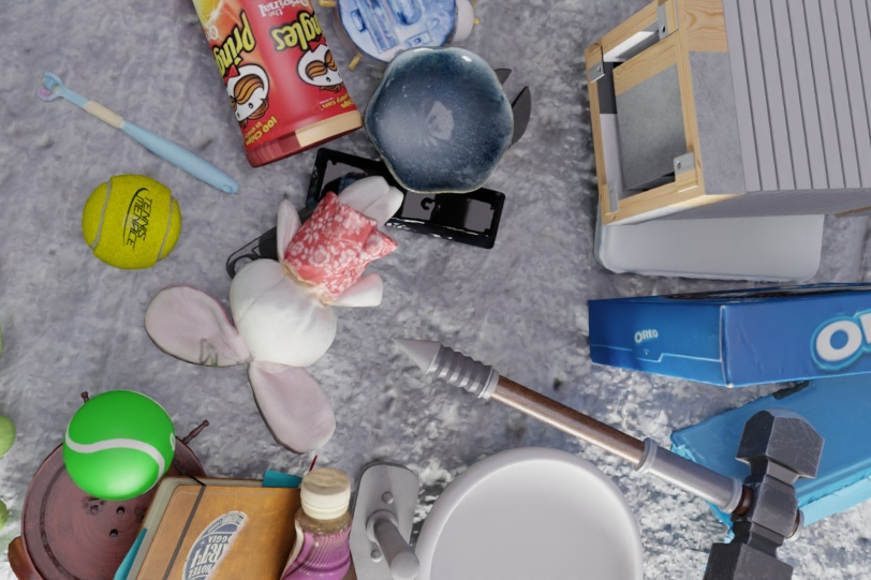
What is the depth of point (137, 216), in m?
0.64
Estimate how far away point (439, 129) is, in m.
0.69
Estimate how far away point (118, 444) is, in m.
0.56
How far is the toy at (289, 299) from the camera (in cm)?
68.2
